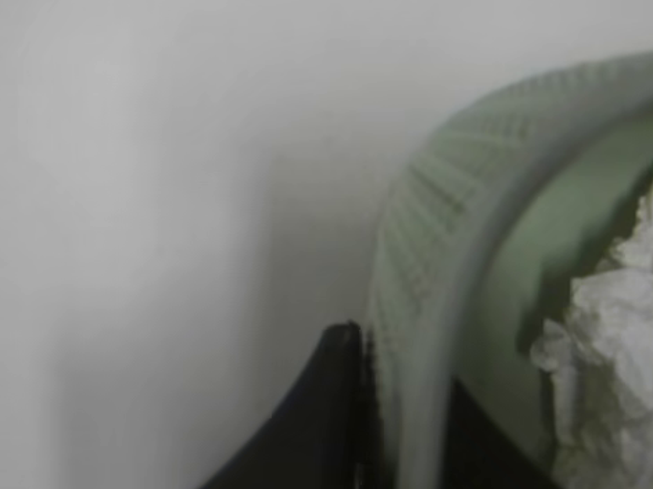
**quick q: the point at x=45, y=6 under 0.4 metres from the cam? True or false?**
True.

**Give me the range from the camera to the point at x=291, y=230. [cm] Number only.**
17.5

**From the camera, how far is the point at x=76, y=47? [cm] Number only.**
16.3

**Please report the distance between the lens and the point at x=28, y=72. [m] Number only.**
0.163

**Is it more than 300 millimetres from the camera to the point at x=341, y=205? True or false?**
False.

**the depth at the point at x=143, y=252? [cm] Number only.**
17.2

